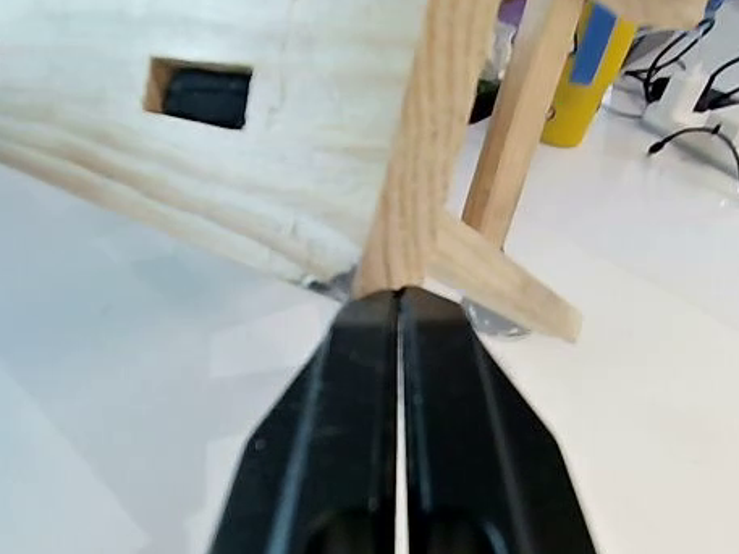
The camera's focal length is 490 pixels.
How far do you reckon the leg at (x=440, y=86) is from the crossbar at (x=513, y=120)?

about 3.2 inches

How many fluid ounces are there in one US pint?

There are 16 US fluid ounces in one US pint.

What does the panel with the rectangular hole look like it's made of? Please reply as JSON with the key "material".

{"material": "wood"}

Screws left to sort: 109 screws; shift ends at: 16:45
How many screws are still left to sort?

There are 109 screws left to sort.

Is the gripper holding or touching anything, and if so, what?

Possibly touching a wooden post

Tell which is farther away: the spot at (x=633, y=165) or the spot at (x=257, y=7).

the spot at (x=633, y=165)

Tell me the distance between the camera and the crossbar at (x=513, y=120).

about 6.8 inches

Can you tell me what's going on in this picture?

A black two-fingered gripper points toward a wooden structure on a shiny white surface, with a yellow and blue object and some cables in the background.

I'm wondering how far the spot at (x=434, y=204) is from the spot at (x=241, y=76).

about 2.2 inches

